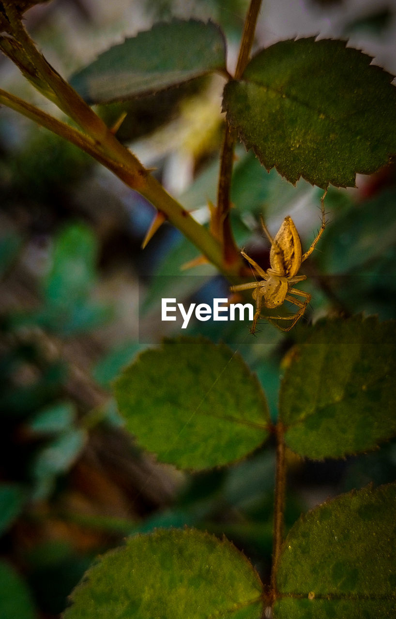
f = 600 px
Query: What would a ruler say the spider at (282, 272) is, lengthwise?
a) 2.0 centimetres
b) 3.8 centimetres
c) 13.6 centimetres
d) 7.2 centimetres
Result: a) 2.0 centimetres
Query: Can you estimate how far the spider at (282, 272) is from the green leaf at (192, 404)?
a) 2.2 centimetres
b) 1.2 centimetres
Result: a) 2.2 centimetres
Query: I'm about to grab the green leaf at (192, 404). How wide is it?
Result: 1.7 centimetres
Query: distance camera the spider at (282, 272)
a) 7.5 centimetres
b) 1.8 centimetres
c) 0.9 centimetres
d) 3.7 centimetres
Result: a) 7.5 centimetres
